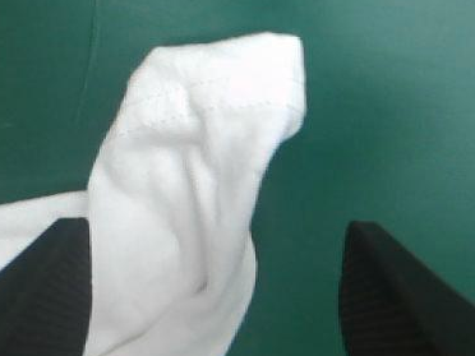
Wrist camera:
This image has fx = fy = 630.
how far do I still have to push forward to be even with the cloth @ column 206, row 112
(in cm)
4.2 centimetres
